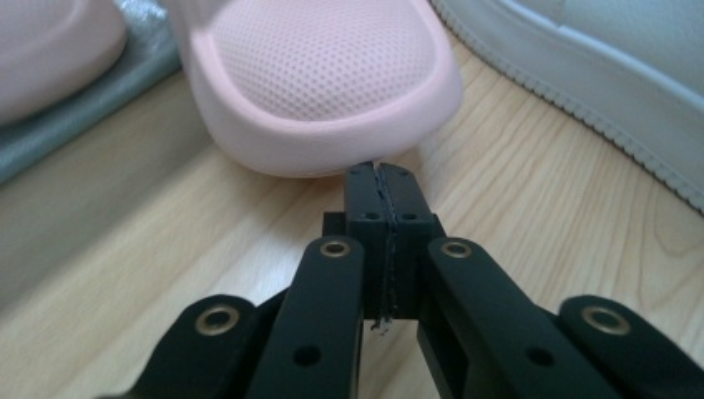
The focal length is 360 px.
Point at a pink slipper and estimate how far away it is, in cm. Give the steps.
Pixel: (324, 75)
Edges: (191, 88), (460, 88)
Apparent size = 460 - 191 = 269 px
True size ~ 7.8 cm
Distance from the camera = focal length * true size / apparent size = 360 * 7.8 / 269 = 10.4 cm
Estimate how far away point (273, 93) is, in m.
0.10
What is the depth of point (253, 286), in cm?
12.2
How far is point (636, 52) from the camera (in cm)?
13.2
